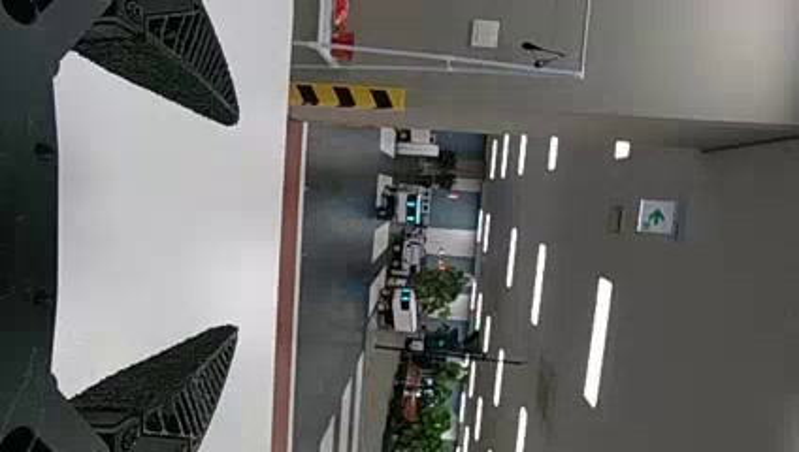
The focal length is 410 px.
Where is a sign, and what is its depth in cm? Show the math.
Pixel: (656, 211)
Opposite edges: (637, 217), (675, 217)
Apparent span = 675 - 637 = 38 px
Real span ≈ 24.8 cm
Distance = focal length * real span / apparent span = 410 * 24.8 / 38 = 267.6 cm
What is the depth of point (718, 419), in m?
2.283
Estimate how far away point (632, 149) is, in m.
3.643
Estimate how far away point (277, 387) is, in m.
2.985
